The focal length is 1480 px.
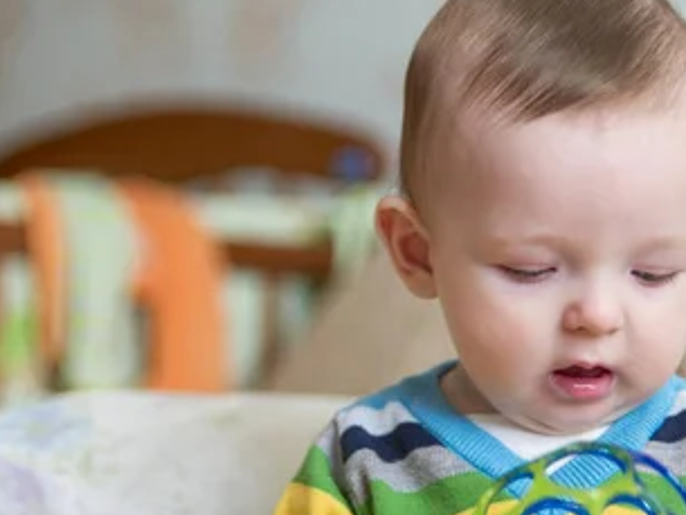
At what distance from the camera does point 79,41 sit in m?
2.94

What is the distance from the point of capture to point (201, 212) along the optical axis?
2.25 metres

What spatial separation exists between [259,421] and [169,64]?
1885 millimetres

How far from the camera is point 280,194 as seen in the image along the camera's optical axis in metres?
2.73

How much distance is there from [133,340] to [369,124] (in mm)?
710

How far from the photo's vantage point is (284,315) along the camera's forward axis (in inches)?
91.4

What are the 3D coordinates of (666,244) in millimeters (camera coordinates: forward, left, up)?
(655, -144, 6)

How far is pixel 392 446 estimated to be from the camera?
2.46ft

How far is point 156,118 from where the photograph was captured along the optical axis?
272 cm

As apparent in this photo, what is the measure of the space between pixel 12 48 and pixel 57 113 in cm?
19

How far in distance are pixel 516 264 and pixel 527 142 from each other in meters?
0.06

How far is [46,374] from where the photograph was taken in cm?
207

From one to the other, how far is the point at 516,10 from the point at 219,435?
45cm

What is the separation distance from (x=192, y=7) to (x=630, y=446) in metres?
2.21

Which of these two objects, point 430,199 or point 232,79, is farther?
point 232,79

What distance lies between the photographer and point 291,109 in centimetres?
269

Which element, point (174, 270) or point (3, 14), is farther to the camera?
point (3, 14)

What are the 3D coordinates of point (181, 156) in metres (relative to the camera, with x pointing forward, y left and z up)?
(2.71, 0.29, 0.18)

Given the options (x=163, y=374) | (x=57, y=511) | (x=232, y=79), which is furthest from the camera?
(x=232, y=79)

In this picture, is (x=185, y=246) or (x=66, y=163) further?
(x=66, y=163)

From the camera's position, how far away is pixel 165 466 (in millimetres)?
1006

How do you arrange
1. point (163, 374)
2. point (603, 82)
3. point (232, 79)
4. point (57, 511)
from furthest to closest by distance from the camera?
1. point (232, 79)
2. point (163, 374)
3. point (57, 511)
4. point (603, 82)

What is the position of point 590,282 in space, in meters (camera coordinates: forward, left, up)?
(0.65, -0.11, -0.01)
